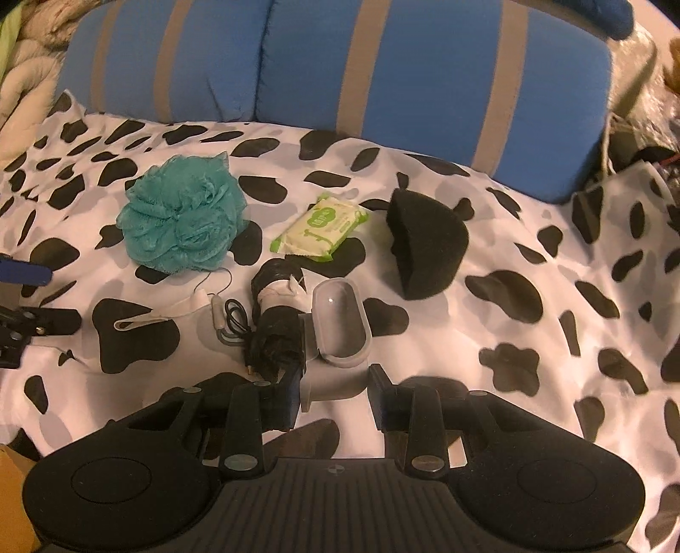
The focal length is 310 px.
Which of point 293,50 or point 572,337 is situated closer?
point 572,337

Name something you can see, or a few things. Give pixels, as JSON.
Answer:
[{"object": "grey clear-lidded case", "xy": [340, 328]}]

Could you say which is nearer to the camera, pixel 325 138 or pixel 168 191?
pixel 168 191

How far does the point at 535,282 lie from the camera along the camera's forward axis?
0.28 meters

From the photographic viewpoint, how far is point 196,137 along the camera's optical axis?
478mm

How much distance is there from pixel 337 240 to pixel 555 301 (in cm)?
24.0

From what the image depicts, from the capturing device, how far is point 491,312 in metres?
0.28

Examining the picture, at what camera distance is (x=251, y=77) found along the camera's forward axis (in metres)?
0.46

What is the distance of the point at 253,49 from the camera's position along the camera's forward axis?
434 mm

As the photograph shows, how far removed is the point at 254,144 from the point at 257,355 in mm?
364

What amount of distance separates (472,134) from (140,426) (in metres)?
0.51

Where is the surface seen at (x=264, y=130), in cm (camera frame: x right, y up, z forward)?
(-11.9, 27.7, 47.7)

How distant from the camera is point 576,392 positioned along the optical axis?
229mm

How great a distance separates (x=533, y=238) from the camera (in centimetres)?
34.2

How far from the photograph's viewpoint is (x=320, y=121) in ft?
1.54

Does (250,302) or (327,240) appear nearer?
(250,302)

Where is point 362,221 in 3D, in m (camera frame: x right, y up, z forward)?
(0.032, 0.084, 0.357)

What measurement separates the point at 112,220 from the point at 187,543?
43.0 cm
